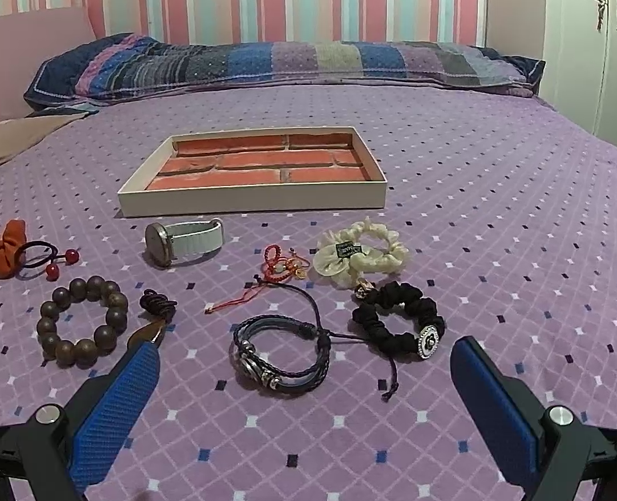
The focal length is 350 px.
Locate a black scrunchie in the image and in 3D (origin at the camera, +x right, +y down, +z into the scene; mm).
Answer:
(396,327), at (67, 59, 258)

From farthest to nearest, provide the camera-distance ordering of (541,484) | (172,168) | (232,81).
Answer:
(232,81), (172,168), (541,484)

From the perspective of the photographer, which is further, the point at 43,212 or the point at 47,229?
the point at 43,212

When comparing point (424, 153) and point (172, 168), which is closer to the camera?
point (172, 168)

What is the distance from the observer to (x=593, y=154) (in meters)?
0.636

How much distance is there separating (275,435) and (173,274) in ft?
0.611

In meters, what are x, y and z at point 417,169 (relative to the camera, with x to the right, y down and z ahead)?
(0.171, -0.127, 0.525)

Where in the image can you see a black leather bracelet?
[282,362]

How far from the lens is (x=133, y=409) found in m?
0.088

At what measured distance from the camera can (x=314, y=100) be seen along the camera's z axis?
0.917m

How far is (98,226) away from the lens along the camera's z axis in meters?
0.385

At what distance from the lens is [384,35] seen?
159.2 centimetres

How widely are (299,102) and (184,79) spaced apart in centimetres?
54.5

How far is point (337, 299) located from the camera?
284mm

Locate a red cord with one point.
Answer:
[282,267]

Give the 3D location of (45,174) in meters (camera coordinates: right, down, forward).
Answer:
(-0.537, -0.151, 0.562)

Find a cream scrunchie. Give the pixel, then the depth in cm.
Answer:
(359,253), 29.1 cm

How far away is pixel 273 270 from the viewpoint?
311 millimetres

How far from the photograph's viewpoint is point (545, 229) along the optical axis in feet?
1.218

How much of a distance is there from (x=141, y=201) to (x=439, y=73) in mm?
1206

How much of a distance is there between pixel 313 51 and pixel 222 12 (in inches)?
30.99
